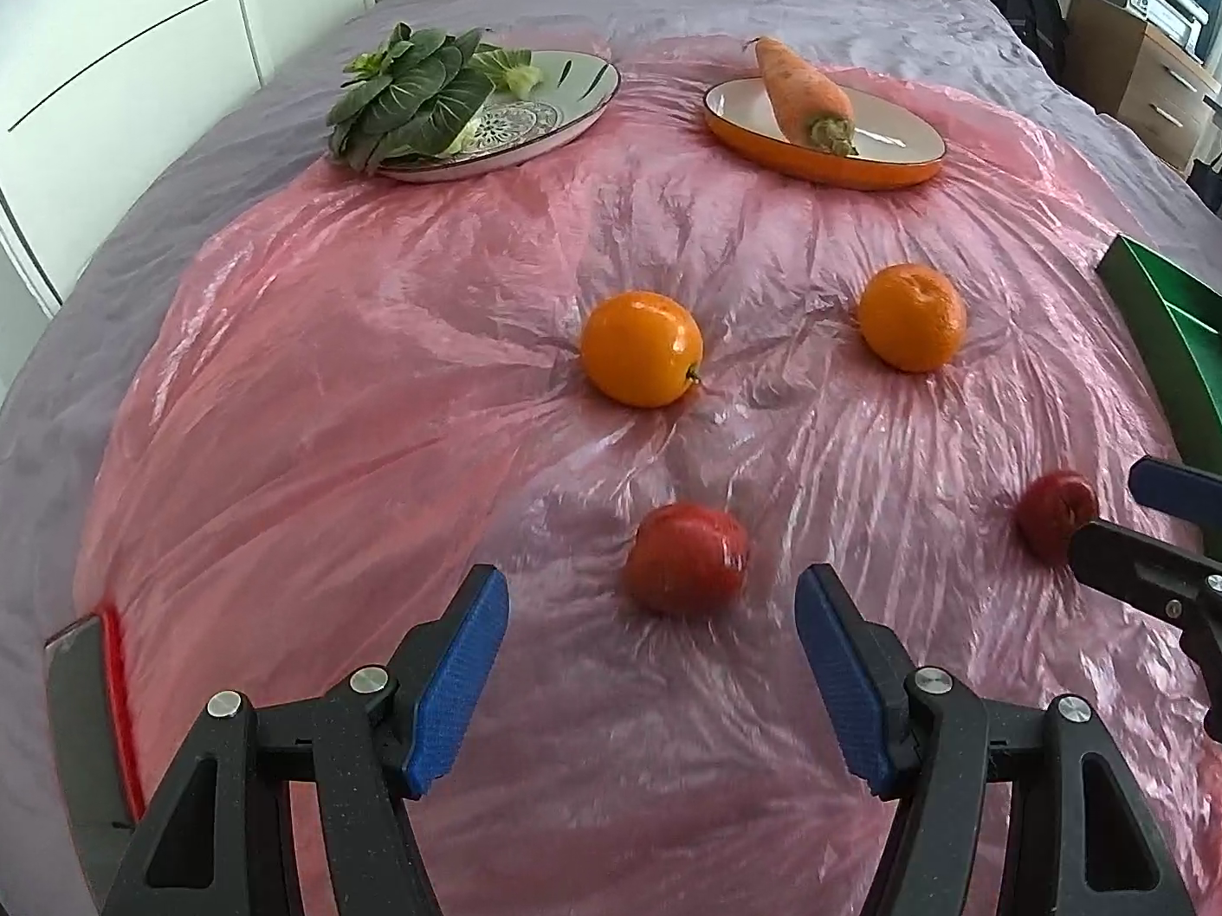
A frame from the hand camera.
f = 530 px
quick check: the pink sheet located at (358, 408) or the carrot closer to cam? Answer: The pink sheet
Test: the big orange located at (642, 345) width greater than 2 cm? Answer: Yes
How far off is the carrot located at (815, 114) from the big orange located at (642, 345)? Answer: 20.9 cm
